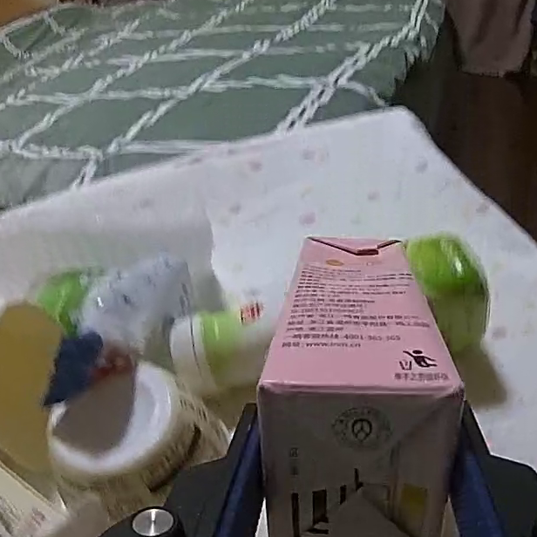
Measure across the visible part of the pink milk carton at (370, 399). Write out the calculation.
Real size ≈ 3.8 cm
Endpoints: (257, 395), (462, 403)
Size in pixels = √((462 - 257)² + (403 - 395)²) = 205 px
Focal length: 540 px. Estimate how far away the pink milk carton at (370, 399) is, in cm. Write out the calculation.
Distance from the camera = focal length × real size / size in pixels = 540 × 3.8 / 205 = 10.0 cm
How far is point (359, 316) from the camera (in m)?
0.128
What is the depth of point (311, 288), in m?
0.145
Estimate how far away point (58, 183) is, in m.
0.864
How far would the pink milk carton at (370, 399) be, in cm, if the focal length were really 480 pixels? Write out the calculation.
Distance from the camera = focal length × real size / size in pixels = 480 × 3.8 / 205 = 8.9 cm
